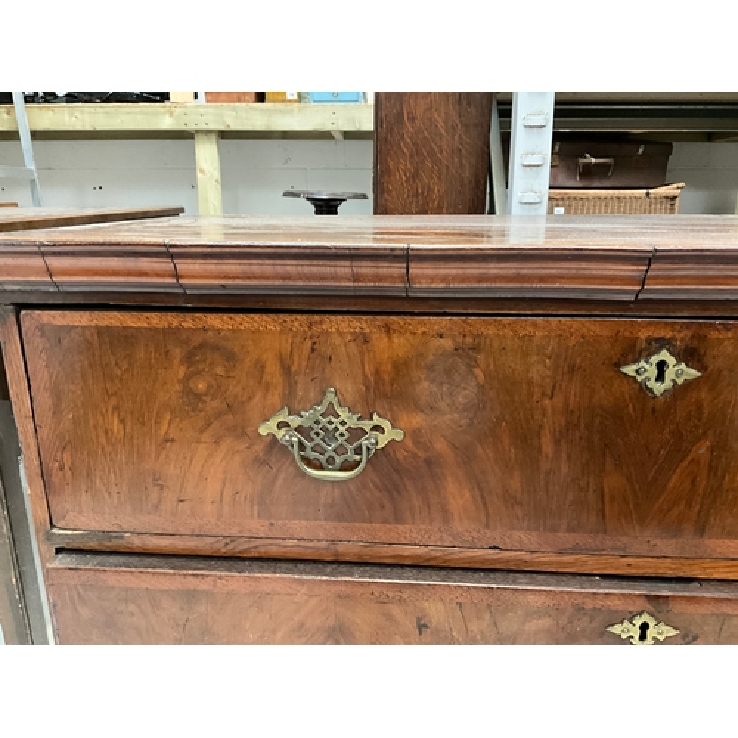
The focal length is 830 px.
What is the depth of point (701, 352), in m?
0.666
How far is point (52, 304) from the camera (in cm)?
70.4
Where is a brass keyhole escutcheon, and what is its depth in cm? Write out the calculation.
Pixel: (660, 372)
Opposite edges: (620, 369), (700, 374)
Size in the image = √((700 - 620)² + (374 - 369)²) = 80 px
True size ≈ 6.4 cm
Depth = focal length × true size / size in the image = 830 × 6.4 / 80 = 66.4 cm
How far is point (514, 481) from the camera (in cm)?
70.8
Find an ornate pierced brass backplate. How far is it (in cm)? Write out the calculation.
Pixel: (331, 439)
Opposite edges: (259, 431), (400, 440)
Size in the image = √((400 - 259)² + (440 - 431)²) = 141 px
True size ≈ 12.1 cm
Depth = focal length × true size / size in the image = 830 × 12.1 / 141 = 71.2 cm
